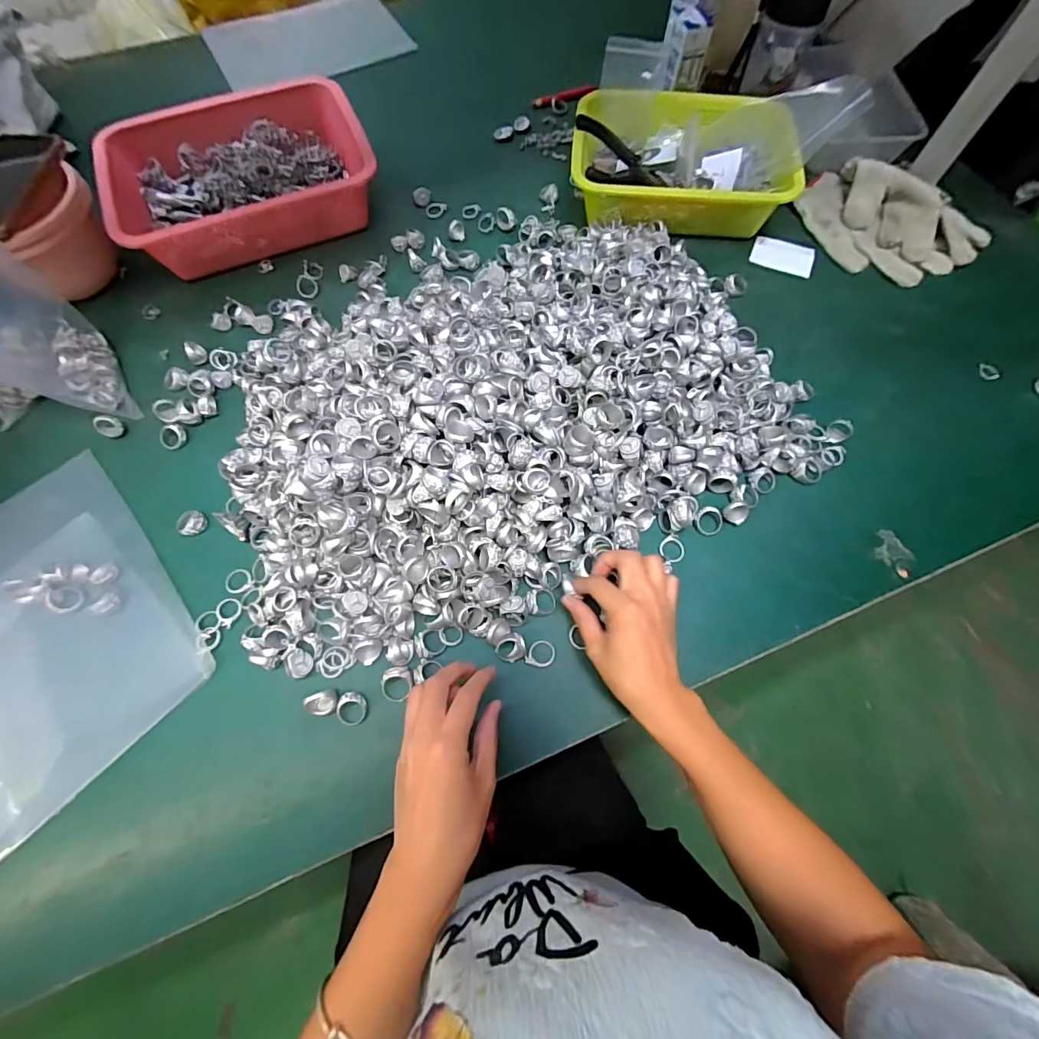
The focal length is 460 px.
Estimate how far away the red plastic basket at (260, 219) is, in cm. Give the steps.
Edges: (101, 214), (372, 146)
True span ≈ 35.1 cm
Span in pixels = √((372 - 101)² + (214 - 146)²) = 279 px
Distance from the camera = focal length × true span / span in pixels = 460 × 35.1 / 279 = 57.9 cm
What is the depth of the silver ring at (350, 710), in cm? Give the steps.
Edges: (352, 691), (352, 726)
True span ≈ 2.9 cm
Span in pixels = 726 - 691 = 35 px
Distance from the camera = focal length × true span / span in pixels = 460 × 2.9 / 35 = 38.1 cm
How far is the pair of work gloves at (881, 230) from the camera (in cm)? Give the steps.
Edges: (828, 172), (942, 275)
True span ≈ 19.3 cm
Span in pixels = √((942 - 828)² + (275 - 172)²) = 154 px
Distance from the camera = focal length × true span / span in pixels = 460 × 19.3 / 154 = 57.6 cm
